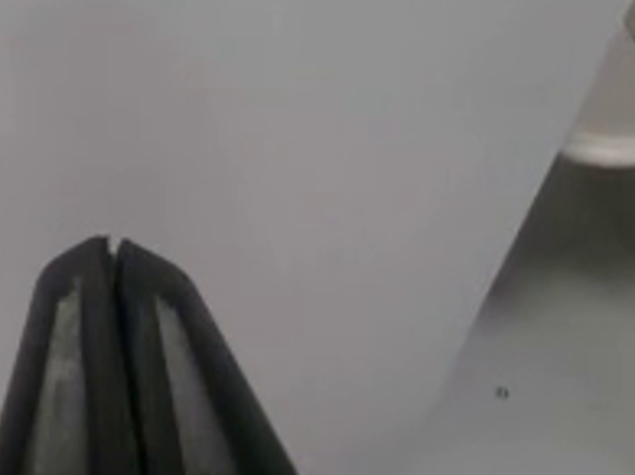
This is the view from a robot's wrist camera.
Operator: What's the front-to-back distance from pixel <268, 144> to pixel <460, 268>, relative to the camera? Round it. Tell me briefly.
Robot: In this image, pixel <460, 268> is behind pixel <268, 144> by roughly 7cm.
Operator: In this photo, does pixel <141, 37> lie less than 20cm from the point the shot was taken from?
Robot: Nope
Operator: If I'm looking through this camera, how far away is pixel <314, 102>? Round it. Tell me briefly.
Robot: The scene depth at pixel <314, 102> is 34cm.
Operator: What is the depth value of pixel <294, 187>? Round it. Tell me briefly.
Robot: The z-distance from the camera to pixel <294, 187> is 36cm.
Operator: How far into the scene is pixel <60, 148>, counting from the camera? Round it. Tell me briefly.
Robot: Pixel <60, 148> has a depth from the camera of 32cm.
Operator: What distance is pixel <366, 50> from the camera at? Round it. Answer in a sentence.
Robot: Seen from the camera, pixel <366, 50> lies at a depth of 33cm.
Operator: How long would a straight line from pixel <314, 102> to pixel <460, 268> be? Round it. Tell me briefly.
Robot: The estimated distance from pixel <460, 268> to pixel <314, 102> is 10cm.
